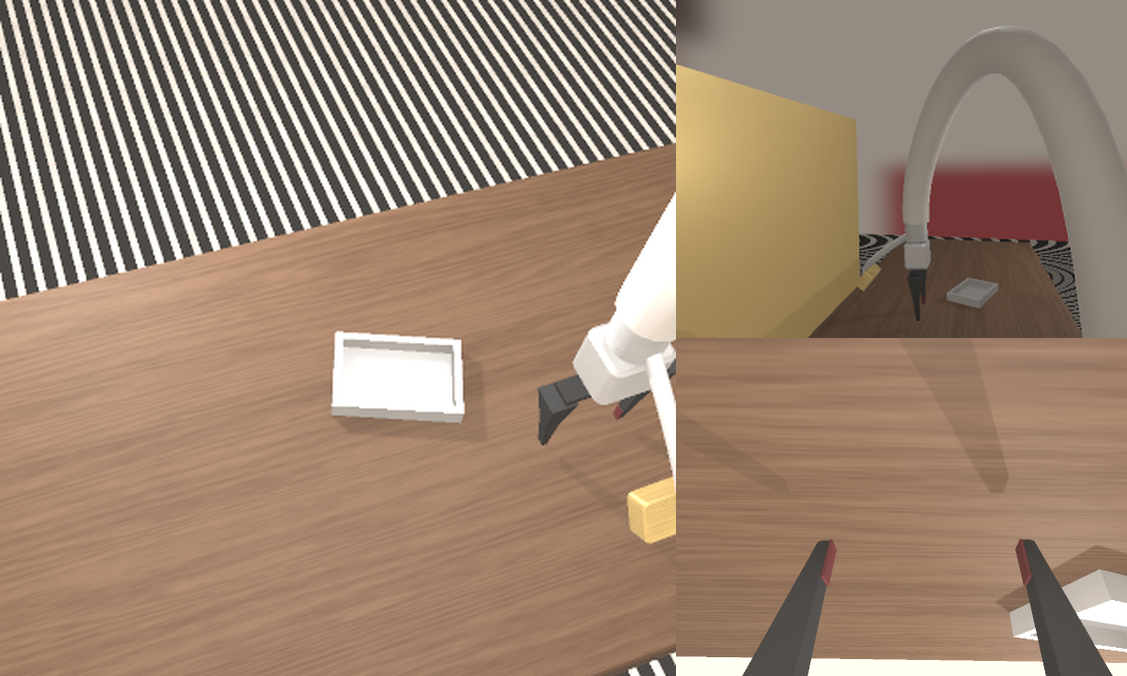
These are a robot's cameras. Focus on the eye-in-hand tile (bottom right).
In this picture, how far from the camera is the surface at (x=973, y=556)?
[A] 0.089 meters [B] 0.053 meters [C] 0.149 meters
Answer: [C] 0.149 meters
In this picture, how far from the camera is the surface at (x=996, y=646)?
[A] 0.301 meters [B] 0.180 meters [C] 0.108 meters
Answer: [A] 0.301 meters
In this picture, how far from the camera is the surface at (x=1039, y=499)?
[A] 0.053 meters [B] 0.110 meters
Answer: [B] 0.110 meters
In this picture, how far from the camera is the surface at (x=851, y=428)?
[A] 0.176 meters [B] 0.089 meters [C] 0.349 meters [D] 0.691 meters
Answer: [B] 0.089 meters
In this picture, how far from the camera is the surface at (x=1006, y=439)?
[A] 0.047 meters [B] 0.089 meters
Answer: [B] 0.089 meters
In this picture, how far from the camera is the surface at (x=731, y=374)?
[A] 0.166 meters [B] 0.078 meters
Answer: [B] 0.078 meters
